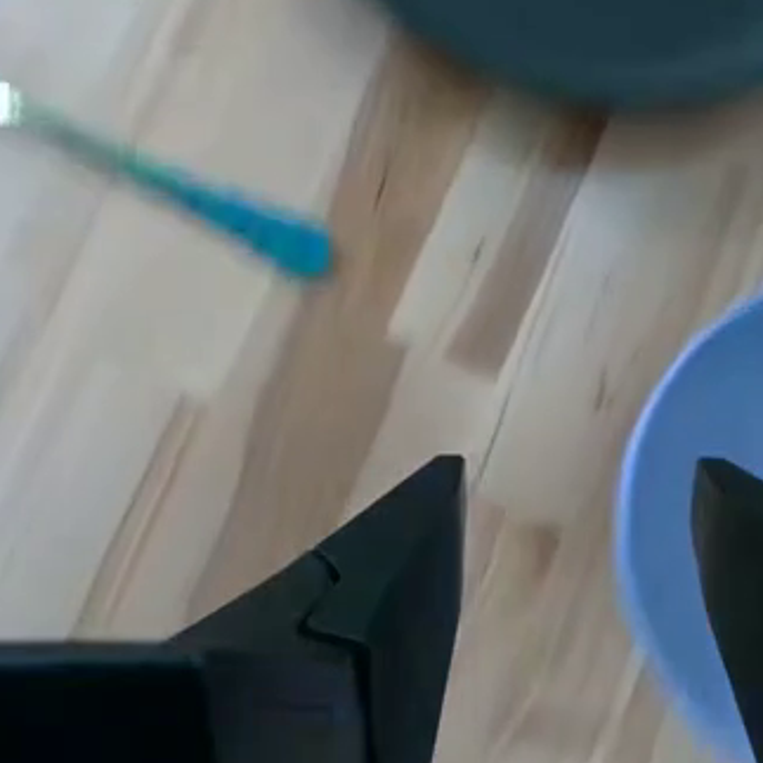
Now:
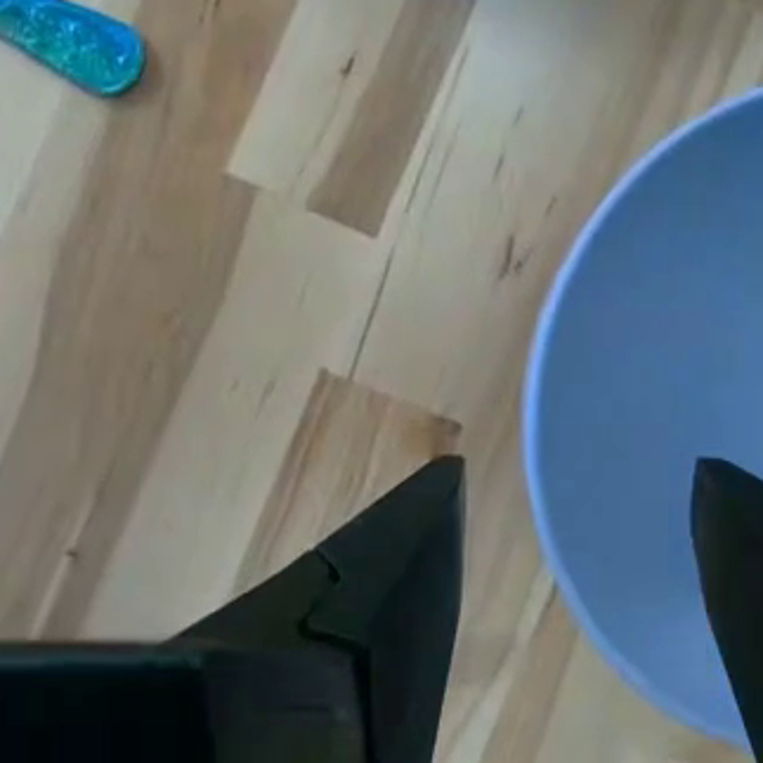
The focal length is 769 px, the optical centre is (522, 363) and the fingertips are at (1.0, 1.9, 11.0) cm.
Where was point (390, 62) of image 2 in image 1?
[509, 248]
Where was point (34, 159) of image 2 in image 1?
[249, 326]
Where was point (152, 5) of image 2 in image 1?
[338, 211]
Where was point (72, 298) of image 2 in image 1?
[269, 430]
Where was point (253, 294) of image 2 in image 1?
[402, 426]
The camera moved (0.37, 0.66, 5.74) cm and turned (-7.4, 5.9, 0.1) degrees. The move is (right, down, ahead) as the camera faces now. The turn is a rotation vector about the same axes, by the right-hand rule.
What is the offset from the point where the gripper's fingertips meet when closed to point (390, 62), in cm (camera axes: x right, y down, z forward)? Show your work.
Match in image 1: (509, 248)
Lens distortion: small
Corrected for the turn = (509, 248) rotated by (7.4, -5.9, -0.1) degrees = (427, 143)
Disparity in y = 143 − 62 = 81 px
Pixels from centre = 143 − 363 = -220 px
Depth = (focal length × move down − pixels from centre × move ahead) ÷ disparity = (769 × 0.66 − (-220) × 5.74) ÷ 81 = (507.54 − (-1262.8)) ÷ 81 = 1770.34 ÷ 81 = 21.9 cm
Right of the camera = (x − centre x) × depth ÷ focal length = (390 − 522) × 21.9 ÷ 769 = -3.8 cm
Down from the camera = (y − centre y) × depth ÷ focal length = (62 − 363) × 21.9 ÷ 769 = -8.6 cm
Offset = (right, down, depth) − fingertips = (-3.8, -8.6, 21.9) − (1.0, 1.9, 11.0) = (-4.8, -10.5, 10.9) cm
Would the fingertips close on that exact spot? no
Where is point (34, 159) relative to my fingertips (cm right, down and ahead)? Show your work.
Match in image 1: (249, 326)
Lens distortion: small
Corrected for the turn = (249, 326) rotated by (7.4, -5.9, -0.1) degrees = (151, 222)
Disparity in x = 151 − 34 = 117 px
Pixels from centre = 151 − 522 = -371 px
Depth = (focal length × move right − pixels from centre × move ahead) ÷ disparity = (769 × 0.37 − (-371) × 5.74) ÷ 117 = (284.53 − (-2129.54)) ÷ 117 = 2414.07 ÷ 117 = 20.6 cm
Right of the camera ≈ -13.2 cm
Down from the camera ≈ -5.6 cm
Offset = (right, down, depth) − fingertips = (-13.2, -5.6, 20.6) − (1.0, 1.9, 11.0) = (-14.2, -7.5, 9.6) cm
Would the fingertips close on that exact spot? no
